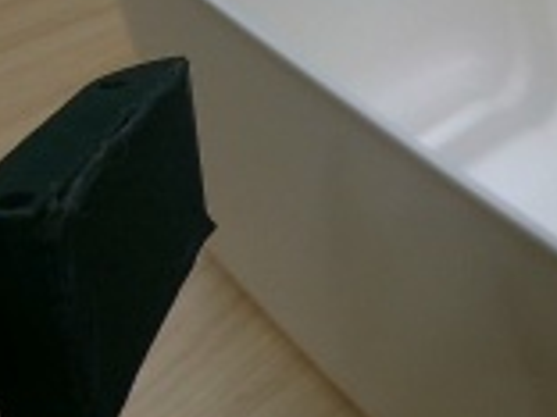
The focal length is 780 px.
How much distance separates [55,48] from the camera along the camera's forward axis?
1.326 feet

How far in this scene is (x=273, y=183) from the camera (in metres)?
0.189

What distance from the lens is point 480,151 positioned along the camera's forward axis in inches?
11.74

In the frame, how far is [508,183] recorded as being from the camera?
11.28 inches

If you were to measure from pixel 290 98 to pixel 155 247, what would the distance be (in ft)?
0.237

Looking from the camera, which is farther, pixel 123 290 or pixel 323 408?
pixel 323 408

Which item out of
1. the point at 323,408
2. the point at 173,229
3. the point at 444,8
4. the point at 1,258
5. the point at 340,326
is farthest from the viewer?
the point at 444,8

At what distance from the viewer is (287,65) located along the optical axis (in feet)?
0.476

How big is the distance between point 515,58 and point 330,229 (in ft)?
0.573

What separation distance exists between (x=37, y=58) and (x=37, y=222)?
352 mm

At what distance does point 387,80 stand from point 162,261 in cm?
23.4

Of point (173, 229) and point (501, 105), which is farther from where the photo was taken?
point (501, 105)

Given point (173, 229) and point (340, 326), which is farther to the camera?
point (340, 326)

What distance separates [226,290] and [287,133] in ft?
0.450

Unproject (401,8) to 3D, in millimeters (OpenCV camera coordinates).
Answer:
(49, -80, 302)

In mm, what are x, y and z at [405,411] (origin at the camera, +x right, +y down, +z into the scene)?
(34, 54, 207)

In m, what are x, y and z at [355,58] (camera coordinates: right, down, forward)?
(0.030, -0.059, 0.303)

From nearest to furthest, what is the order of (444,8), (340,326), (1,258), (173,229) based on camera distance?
(1,258) < (173,229) < (340,326) < (444,8)

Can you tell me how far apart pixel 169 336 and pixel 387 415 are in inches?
3.68

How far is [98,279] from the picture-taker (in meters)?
0.077

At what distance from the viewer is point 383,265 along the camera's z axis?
164 mm

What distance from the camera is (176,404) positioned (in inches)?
10.55

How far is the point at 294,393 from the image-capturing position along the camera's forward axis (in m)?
0.264
